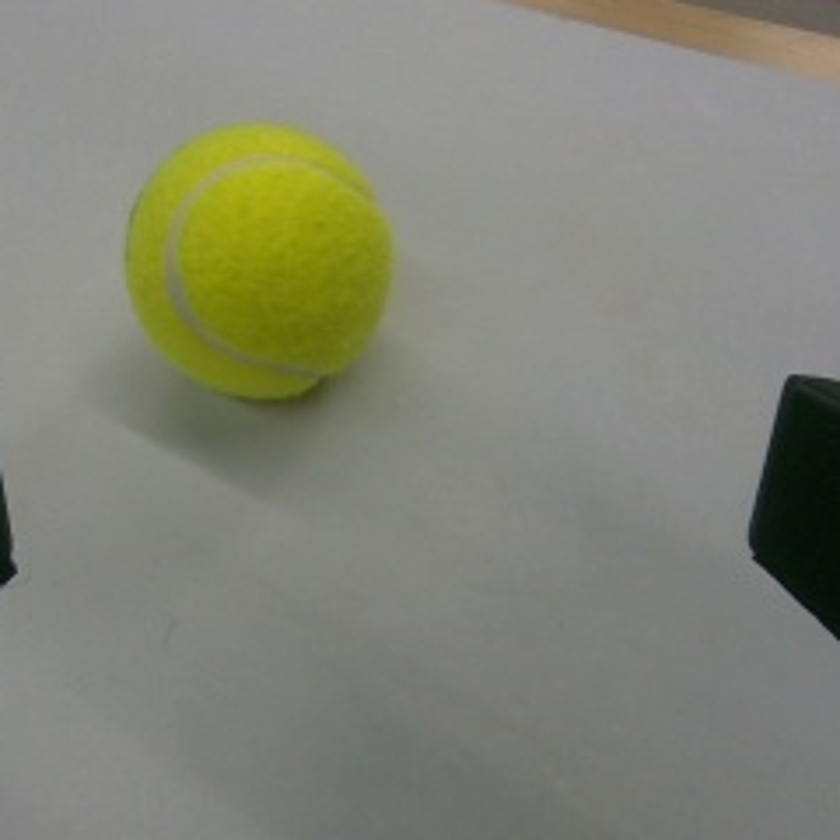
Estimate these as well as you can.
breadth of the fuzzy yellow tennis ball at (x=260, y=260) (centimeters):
6.1
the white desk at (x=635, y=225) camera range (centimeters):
25.0
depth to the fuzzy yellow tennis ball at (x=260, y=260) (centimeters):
15.8
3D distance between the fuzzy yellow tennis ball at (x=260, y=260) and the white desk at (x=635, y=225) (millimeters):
151
